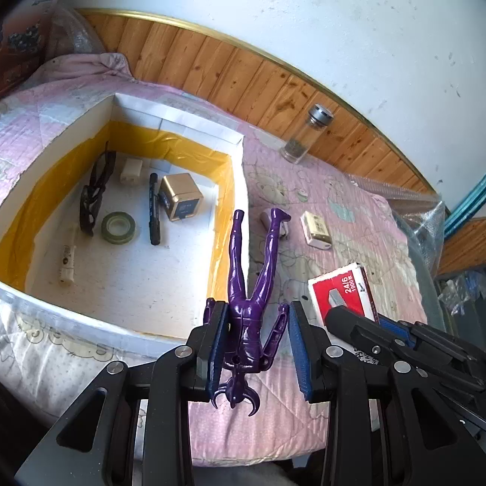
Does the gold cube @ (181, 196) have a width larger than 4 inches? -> Nope
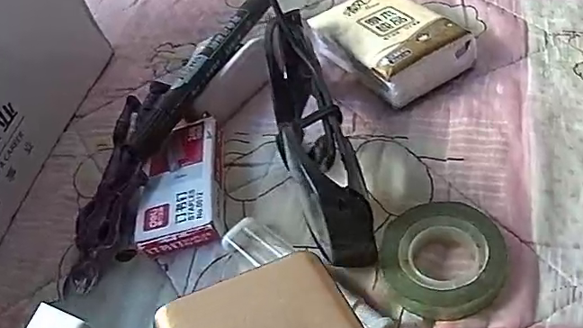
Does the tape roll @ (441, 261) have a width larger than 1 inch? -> Yep
